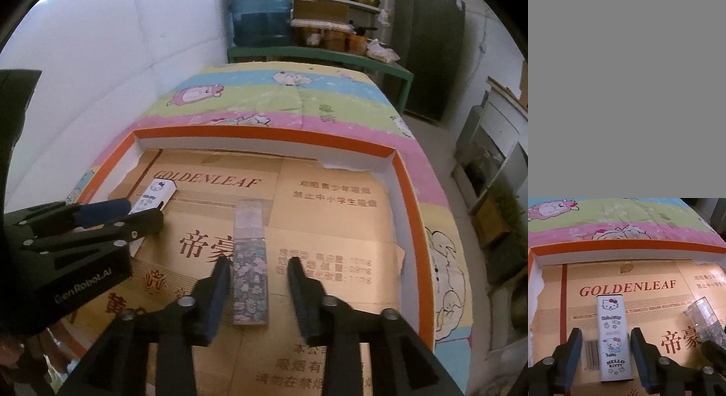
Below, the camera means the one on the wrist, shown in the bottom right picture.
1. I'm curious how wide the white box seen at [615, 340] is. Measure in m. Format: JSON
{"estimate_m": 0.023}
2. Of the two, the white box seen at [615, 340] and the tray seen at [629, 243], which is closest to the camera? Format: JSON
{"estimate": "white box"}
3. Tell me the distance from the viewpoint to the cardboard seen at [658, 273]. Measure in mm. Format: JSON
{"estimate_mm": 177}
